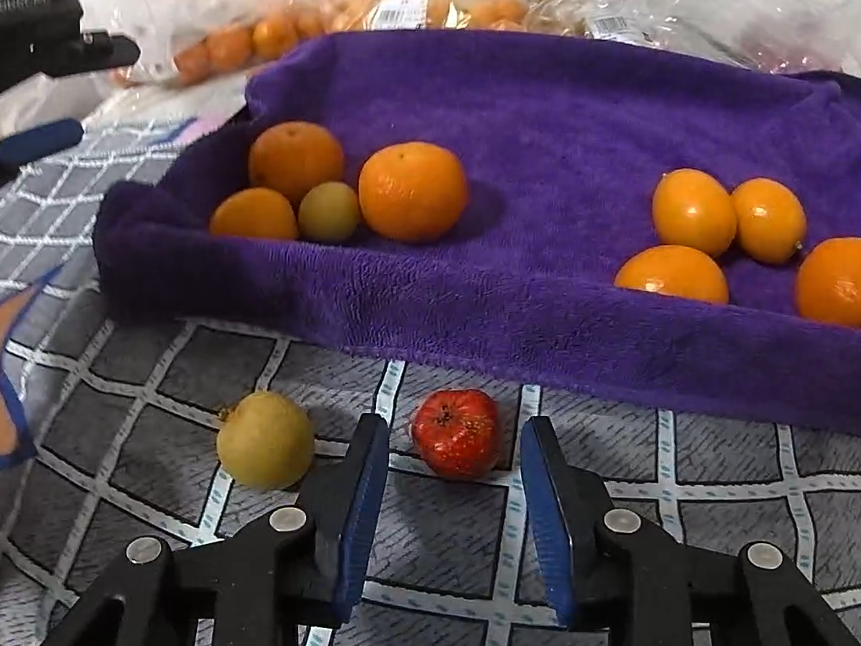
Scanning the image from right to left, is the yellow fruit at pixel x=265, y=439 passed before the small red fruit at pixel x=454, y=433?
no

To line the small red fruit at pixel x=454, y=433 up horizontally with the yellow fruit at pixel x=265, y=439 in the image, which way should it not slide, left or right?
right

